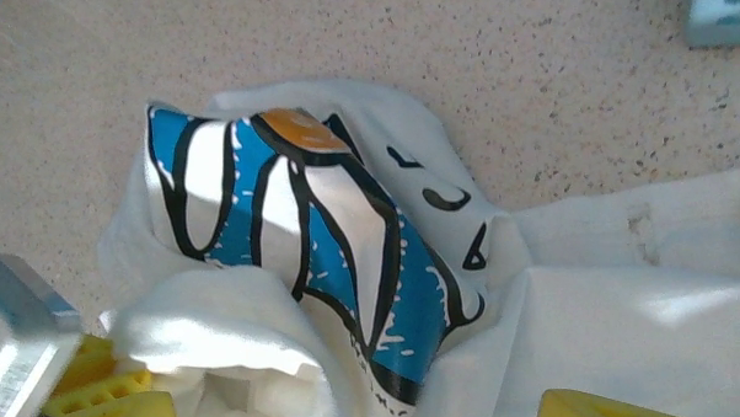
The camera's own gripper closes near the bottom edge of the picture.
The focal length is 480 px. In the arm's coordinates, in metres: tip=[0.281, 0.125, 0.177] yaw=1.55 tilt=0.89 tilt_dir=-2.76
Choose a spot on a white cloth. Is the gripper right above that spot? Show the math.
White cloth: pixel (594, 311)
Spot straight below the gripper: (491, 409)
Gap right in the image: about 0.046 m
Gap up in the image: about 0.043 m
Image right, in the arm's axes = (cos(yaw), sin(yaw)) = (cos(1.55), sin(1.55)) = (0.021, 1.000)
Image up, in the arm's axes = (-sin(yaw), cos(yaw)) = (-1.000, 0.021)
Move = gap right * image right + gap up * image up = 0.046 * (0.021, 1.000) + 0.043 * (-1.000, 0.021) = (-0.042, 0.047) m
Goal = tip + move = (0.281, 0.125) + (-0.042, 0.047) = (0.239, 0.172) m
Distance to move = sqrt((-0.042)^2 + 0.047^2) = 0.063 m
Lined up (within 0.02 m)? 0.063 >= 0.02, so no
